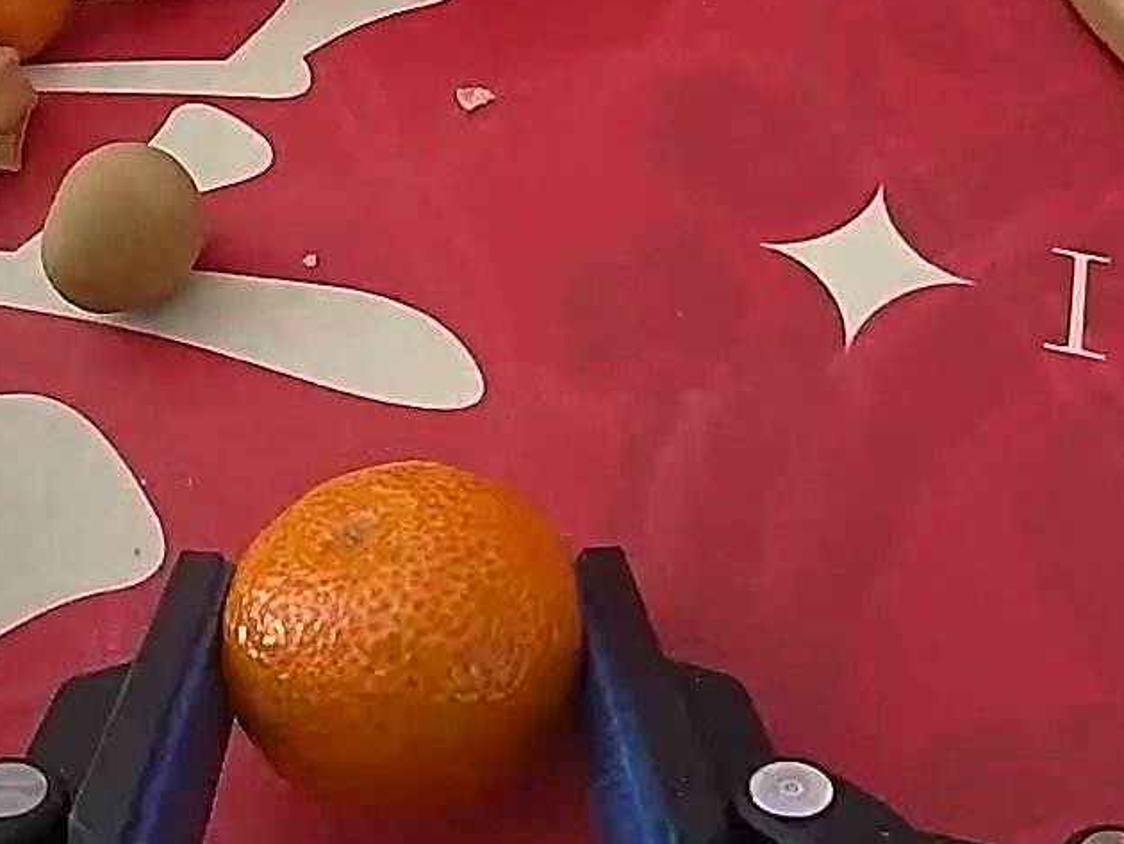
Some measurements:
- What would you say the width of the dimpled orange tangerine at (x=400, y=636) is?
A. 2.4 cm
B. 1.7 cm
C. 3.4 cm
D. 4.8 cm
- C. 3.4 cm
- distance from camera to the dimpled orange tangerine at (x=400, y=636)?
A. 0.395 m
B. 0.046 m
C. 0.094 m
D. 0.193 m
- C. 0.094 m
